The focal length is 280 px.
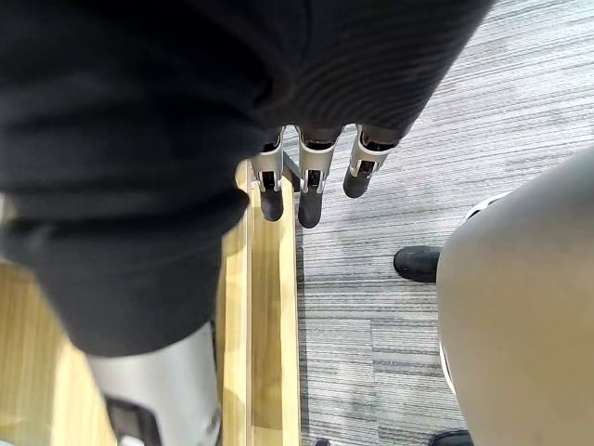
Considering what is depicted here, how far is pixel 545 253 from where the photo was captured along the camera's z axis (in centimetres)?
7.2

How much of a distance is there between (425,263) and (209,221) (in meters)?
0.504

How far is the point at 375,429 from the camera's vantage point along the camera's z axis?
507 millimetres

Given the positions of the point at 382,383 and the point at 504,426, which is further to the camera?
the point at 382,383

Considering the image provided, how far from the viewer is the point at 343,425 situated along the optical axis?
1.734 feet

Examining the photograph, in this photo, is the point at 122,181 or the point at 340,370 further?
the point at 340,370

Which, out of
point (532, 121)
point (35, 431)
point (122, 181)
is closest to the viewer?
point (122, 181)

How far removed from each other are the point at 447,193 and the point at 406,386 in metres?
0.355

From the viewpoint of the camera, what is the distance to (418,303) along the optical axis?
0.507 m

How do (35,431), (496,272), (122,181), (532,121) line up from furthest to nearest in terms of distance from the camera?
(532,121) → (35,431) → (496,272) → (122,181)

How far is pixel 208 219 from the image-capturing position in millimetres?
61

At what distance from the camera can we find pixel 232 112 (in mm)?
56

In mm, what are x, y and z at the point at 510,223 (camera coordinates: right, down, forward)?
(68, -3, 86)

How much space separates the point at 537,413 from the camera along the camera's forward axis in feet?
0.217

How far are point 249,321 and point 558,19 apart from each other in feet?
2.466

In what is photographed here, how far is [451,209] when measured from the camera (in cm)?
50.7

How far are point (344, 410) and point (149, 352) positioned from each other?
1.861ft

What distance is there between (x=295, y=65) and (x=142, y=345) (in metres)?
0.075

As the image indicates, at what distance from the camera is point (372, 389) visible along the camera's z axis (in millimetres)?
518

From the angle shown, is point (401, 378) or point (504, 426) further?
point (401, 378)

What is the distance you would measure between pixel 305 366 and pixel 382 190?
38.8 cm

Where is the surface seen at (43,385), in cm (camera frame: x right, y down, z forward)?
(-20.0, 12.3, 22.6)

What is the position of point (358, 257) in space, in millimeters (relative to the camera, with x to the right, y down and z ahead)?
(140, 46, 560)
